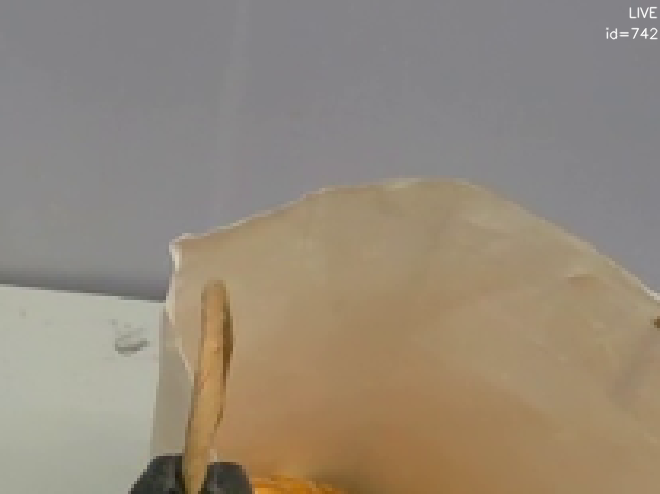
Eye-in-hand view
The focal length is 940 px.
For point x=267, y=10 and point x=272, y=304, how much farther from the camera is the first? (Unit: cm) 25.1cm.
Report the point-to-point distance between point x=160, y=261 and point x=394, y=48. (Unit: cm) 24.1cm.
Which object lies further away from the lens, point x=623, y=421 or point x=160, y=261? Point x=160, y=261.
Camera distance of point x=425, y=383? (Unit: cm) 40.7cm.
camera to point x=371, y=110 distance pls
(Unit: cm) 65.5cm.
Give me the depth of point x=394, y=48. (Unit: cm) 62.9cm.
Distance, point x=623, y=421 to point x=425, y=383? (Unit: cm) 9.1cm.
